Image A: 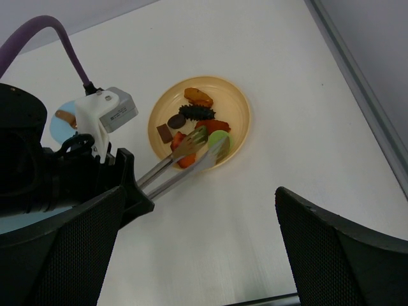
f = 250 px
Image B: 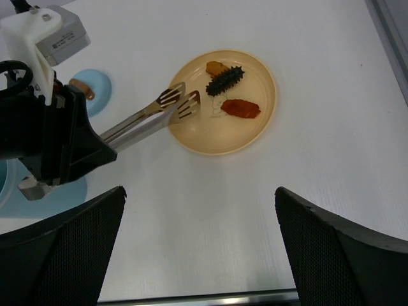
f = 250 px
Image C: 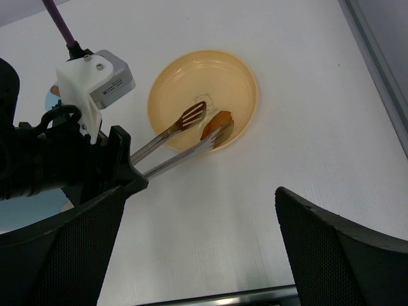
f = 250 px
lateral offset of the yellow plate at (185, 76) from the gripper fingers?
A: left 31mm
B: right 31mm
A: left 31mm
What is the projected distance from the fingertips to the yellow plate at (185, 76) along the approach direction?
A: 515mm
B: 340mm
B: 340mm
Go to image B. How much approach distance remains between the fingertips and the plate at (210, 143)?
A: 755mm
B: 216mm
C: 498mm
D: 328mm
B: 216mm
